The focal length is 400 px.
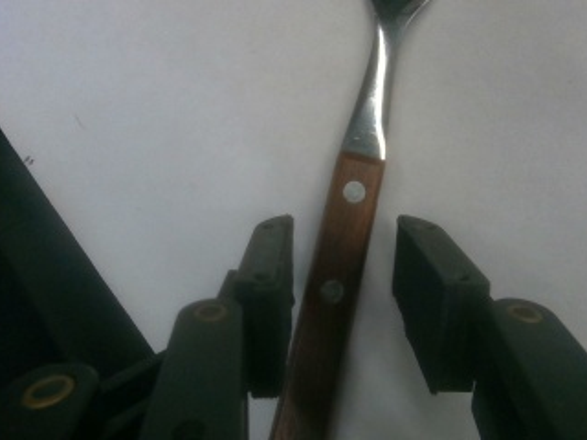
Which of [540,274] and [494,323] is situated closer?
[494,323]

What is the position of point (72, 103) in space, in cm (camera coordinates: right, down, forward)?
(-6.9, -3.7, 12.7)

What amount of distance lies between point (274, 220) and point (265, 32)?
0.189ft

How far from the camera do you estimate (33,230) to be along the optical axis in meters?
0.127

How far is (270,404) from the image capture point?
0.111 m

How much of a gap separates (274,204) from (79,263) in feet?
0.206

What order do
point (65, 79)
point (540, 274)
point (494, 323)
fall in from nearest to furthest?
point (494, 323) → point (540, 274) → point (65, 79)

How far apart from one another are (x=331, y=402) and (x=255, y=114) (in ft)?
0.280

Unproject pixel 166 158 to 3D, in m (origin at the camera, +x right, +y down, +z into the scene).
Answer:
(-0.038, -0.019, 0.122)

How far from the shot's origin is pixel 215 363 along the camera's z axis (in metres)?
0.056

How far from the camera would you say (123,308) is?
0.122 meters

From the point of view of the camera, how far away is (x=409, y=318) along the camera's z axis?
0.274ft

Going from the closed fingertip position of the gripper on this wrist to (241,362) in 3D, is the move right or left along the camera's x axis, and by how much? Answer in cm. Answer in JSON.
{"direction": "left", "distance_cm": 2.1}

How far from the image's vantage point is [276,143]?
11.8cm

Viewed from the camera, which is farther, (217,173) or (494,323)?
(217,173)

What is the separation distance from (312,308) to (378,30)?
0.268 feet

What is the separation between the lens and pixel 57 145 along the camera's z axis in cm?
12.7

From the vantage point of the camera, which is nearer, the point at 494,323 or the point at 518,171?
the point at 494,323

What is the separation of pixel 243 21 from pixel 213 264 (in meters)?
0.074

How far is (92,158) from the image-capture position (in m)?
0.125

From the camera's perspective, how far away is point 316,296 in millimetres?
111

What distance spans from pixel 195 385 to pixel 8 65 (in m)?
0.132

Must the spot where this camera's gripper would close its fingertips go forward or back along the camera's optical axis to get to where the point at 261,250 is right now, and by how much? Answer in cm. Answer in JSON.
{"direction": "back", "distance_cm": 3.0}

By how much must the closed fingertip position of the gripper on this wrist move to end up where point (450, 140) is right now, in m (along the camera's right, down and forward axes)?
(0.032, -0.029, 0.000)

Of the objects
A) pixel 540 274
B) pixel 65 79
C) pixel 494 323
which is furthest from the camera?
pixel 65 79

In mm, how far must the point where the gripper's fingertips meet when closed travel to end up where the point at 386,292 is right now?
19

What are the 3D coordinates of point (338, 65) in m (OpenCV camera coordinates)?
(0.013, -0.046, 0.117)
